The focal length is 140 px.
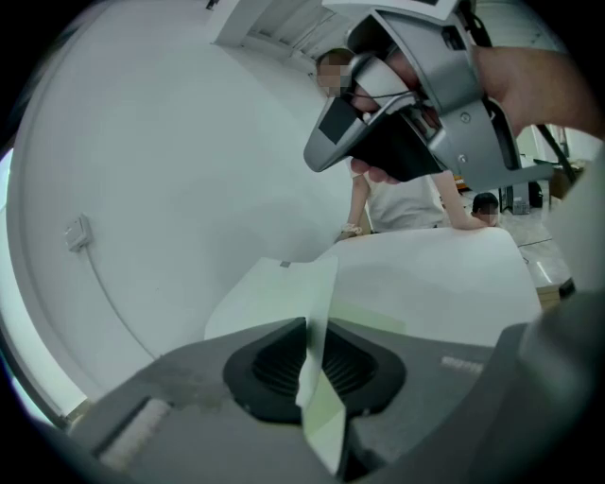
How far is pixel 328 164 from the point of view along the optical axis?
0.361ft

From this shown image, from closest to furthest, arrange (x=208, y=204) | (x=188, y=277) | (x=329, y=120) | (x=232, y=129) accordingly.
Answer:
(x=329, y=120) → (x=188, y=277) → (x=208, y=204) → (x=232, y=129)

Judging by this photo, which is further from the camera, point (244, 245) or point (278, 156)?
point (278, 156)

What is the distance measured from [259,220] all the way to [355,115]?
1.797ft

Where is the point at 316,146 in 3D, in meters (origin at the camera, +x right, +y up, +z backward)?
(0.007, 0.080, -0.102)

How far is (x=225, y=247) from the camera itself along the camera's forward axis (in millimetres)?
465

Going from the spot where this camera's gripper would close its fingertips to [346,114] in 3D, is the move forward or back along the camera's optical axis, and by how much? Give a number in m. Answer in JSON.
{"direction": "back", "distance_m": 0.041}

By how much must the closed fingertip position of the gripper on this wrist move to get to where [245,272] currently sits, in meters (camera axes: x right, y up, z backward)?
(-0.238, -0.051, -0.389)

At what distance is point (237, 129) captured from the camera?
1.688 feet

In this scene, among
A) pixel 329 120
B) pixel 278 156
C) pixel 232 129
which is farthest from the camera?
pixel 278 156

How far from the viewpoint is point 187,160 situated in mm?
381

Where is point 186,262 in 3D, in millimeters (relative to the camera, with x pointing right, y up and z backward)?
(-385, -56, -374)

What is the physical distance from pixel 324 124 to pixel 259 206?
539 mm

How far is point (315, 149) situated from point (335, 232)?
0.810m

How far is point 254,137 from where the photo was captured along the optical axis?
574 mm

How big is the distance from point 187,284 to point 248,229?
289 millimetres

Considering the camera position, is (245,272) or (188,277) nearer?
(188,277)

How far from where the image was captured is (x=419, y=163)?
0.092 m

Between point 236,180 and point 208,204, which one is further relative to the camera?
point 236,180

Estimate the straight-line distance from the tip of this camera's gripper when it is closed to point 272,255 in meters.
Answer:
0.499

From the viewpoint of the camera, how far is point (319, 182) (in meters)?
0.866

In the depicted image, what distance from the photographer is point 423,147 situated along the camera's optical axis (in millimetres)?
79

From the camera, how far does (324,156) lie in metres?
0.104

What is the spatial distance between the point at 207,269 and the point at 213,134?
547 millimetres

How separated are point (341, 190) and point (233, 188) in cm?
79.2

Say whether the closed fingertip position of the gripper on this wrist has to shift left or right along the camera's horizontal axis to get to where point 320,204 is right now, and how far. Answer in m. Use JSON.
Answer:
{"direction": "right", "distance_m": 0.076}

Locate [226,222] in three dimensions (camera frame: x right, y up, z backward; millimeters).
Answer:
(-294, 81, -475)
